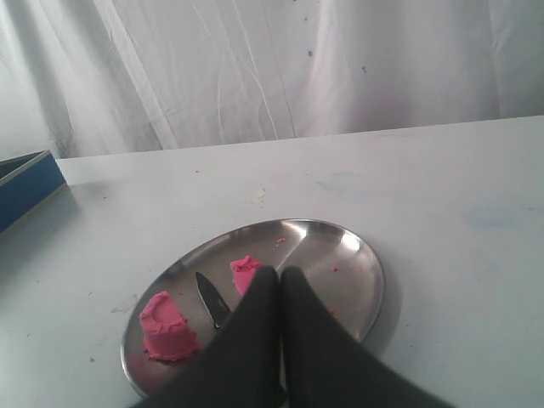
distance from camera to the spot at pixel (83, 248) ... 676 millimetres
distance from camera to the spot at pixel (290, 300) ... 94 millimetres
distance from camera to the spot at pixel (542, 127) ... 642 millimetres
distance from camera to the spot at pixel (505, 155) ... 594 millimetres
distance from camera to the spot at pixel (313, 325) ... 83 millimetres
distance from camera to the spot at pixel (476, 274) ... 399 millimetres
